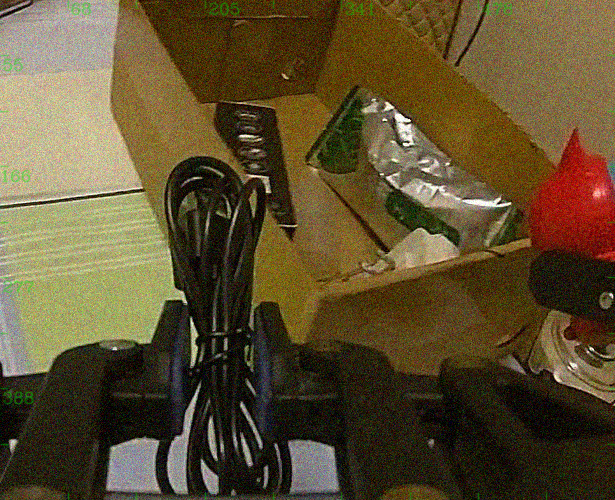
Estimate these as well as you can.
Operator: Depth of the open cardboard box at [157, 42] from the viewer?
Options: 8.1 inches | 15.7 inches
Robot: 15.7 inches
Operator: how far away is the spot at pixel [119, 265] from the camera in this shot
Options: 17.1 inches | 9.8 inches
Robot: 17.1 inches
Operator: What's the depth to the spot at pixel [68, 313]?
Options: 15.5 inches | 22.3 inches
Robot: 15.5 inches
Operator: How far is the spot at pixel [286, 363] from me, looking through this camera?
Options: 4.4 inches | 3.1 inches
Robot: 4.4 inches
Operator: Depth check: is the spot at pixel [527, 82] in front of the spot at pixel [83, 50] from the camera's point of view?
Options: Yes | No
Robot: No
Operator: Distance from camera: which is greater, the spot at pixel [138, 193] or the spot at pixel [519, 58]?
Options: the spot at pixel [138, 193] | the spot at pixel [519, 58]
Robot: the spot at pixel [519, 58]
